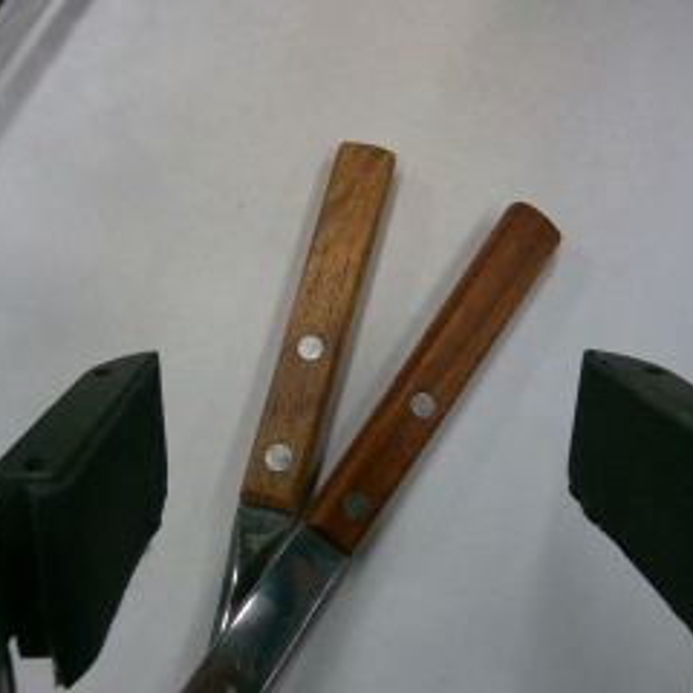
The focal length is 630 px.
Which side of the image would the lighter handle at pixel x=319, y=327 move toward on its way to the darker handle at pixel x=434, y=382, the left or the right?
right
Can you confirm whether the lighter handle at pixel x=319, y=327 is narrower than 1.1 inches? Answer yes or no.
yes
